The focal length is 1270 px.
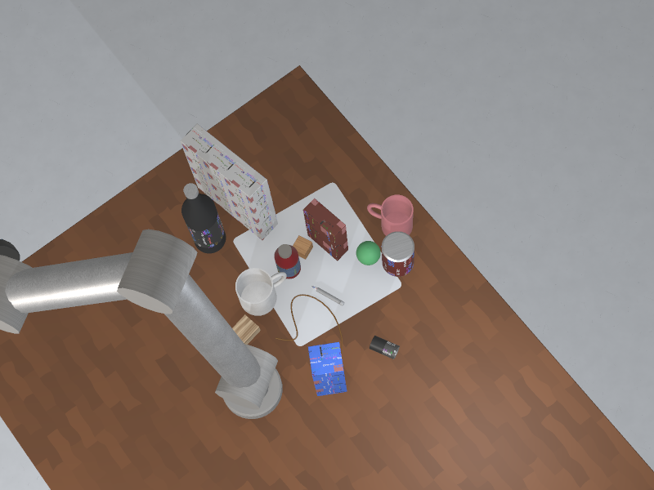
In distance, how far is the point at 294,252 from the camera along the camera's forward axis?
286.8 cm

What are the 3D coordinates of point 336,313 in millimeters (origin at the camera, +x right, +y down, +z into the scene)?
(22, 157, 2915)

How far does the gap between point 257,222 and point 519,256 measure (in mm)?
1202

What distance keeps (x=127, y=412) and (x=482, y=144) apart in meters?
1.59

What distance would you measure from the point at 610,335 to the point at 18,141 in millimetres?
1932

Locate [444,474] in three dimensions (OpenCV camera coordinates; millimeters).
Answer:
(256, 503, 2777)

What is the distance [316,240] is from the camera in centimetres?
295.4

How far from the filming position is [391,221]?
298.1cm

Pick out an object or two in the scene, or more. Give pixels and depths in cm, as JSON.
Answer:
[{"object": "bottle", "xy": [203, 220], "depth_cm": 280.0}]

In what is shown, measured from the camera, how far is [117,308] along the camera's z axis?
2948 mm

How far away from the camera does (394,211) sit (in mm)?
2983

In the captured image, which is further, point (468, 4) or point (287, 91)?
point (468, 4)

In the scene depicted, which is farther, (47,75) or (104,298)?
(47,75)

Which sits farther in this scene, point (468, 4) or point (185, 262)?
point (468, 4)

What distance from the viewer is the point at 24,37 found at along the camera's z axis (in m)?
4.17

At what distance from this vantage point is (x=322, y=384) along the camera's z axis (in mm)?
2754

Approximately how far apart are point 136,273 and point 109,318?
835mm

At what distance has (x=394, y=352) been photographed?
2.84m
